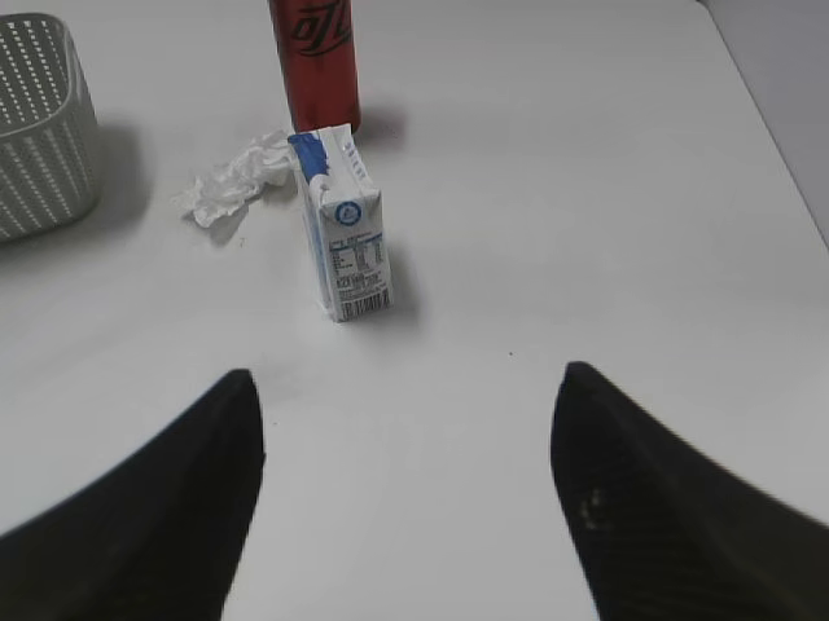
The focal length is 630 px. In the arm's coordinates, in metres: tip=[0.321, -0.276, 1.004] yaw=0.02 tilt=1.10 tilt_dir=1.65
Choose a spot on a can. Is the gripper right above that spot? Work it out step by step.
Can: at (315, 60)
Where the gripper would land: below the picture
Offset right in the picture ≈ -0.074 m
Offset up in the picture ≈ 0.347 m
Picture right, in the arm's axes = (cos(yaw), sin(yaw)) = (cos(0.02), sin(0.02)) = (1.000, 0.020)
Picture up, in the arm's axes = (-sin(yaw), cos(yaw)) = (-0.020, 1.000)
Move = offset right × picture right + offset up × picture up = -0.074 × (1.000, 0.020) + 0.347 × (-0.020, 1.000) = (-0.081, 0.346) m
Goal = tip + move = (0.321, -0.276) + (-0.081, 0.346) = (0.240, 0.070) m
Distance to move = √((-0.081)² + 0.346²) = 0.355 m
Lined up (within 0.02 m)? 0.355 ≥ 0.02, so no
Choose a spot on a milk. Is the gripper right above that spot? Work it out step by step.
Milk: at (343, 228)
Where the gripper would land: below the picture
Offset right in the picture ≈ -0.044 m
Offset up in the picture ≈ 0.178 m
Picture right, in the arm's axes = (cos(yaw), sin(yaw)) = (cos(0.02), sin(0.02)) = (1.000, 0.020)
Picture up, in the arm's axes = (-sin(yaw), cos(yaw)) = (-0.020, 1.000)
Move = offset right × picture right + offset up × picture up = -0.044 × (1.000, 0.020) + 0.178 × (-0.020, 1.000) = (-0.048, 0.177) m
Goal = tip + move = (0.321, -0.276) + (-0.048, 0.177) = (0.273, -0.099) m
Distance to move = √((-0.048)² + 0.177²) = 0.183 m
Lined up (within 0.02 m)? 0.183 ≥ 0.02, so no
